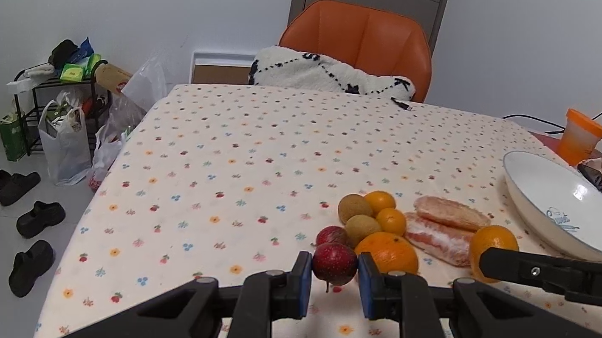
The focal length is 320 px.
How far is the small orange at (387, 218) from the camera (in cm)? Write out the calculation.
Real size ≈ 2.5 cm
Edges: (376, 215), (406, 225)
Size in pixels = √((406 − 376)² + (225 − 215)²) = 32 px
Depth = focal length × real size ÷ size in pixels = 320 × 2.5 ÷ 32 = 25.0 cm
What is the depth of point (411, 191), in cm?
31.6
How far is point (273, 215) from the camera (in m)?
0.246
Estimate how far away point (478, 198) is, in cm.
33.4
